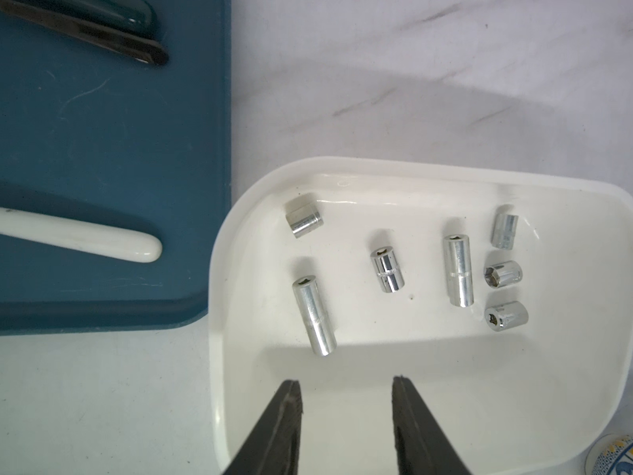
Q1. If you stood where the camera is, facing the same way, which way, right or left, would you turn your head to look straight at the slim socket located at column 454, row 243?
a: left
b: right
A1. b

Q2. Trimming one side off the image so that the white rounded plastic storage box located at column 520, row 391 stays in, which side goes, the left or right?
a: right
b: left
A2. b

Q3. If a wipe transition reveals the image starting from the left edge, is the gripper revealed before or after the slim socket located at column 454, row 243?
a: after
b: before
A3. b

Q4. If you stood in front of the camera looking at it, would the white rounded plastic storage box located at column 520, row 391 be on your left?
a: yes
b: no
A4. a

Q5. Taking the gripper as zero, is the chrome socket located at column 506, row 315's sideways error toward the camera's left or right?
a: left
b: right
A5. b

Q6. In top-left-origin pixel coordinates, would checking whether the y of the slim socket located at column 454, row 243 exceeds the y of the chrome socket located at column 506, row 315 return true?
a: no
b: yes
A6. a

